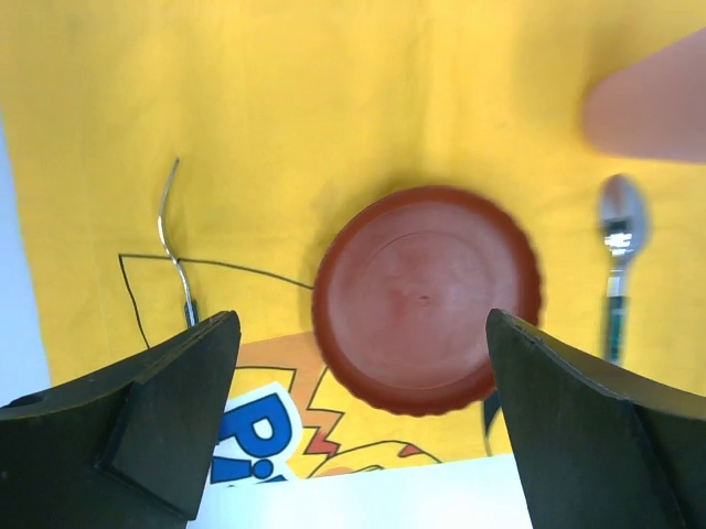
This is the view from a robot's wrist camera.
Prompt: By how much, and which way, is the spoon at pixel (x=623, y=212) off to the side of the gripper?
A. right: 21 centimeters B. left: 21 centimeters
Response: A.

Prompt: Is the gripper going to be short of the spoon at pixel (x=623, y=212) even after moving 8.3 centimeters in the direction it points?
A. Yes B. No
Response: A.

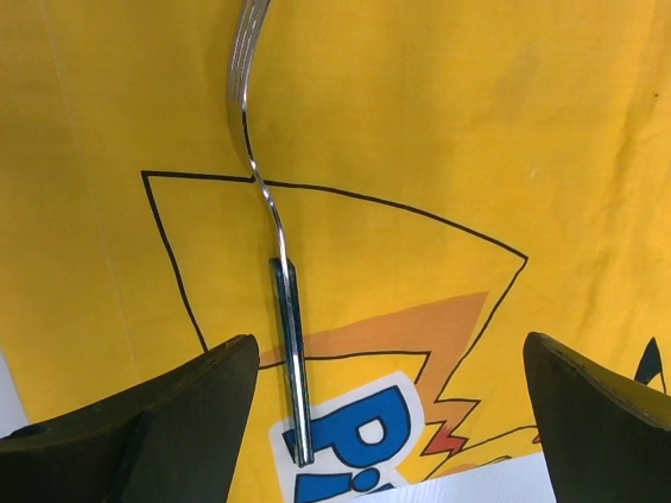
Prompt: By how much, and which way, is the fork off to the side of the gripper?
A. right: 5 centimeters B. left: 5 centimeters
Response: B.

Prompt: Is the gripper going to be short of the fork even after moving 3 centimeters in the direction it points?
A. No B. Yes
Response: B.

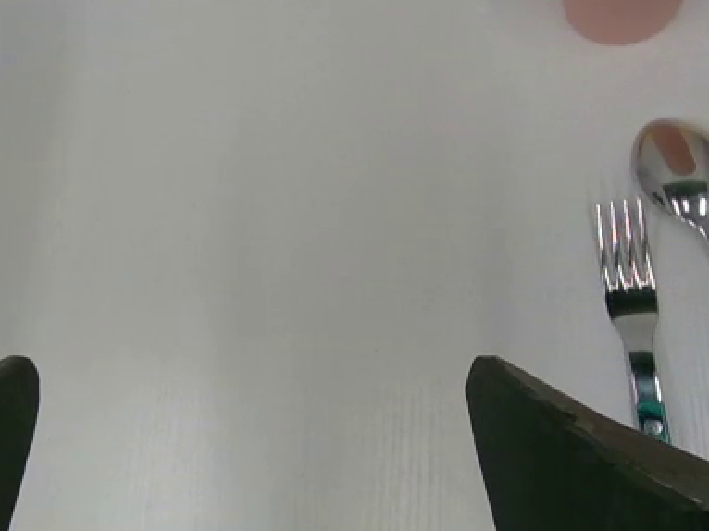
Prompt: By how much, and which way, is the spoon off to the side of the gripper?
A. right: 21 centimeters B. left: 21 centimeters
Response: A.

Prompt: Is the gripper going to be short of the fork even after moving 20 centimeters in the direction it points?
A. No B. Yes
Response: A.

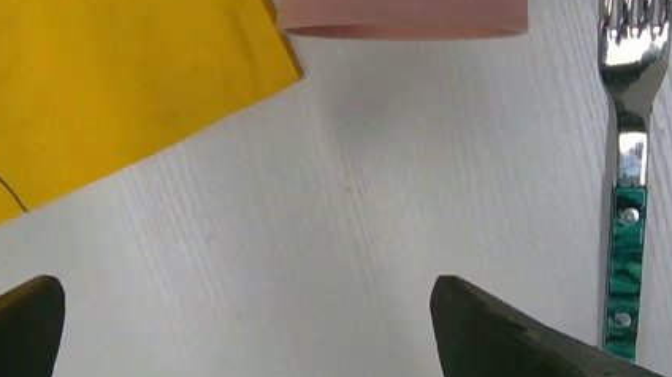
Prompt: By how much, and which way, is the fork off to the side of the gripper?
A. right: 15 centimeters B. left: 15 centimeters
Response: A.

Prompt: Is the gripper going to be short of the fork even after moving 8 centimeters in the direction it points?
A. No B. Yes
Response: B.

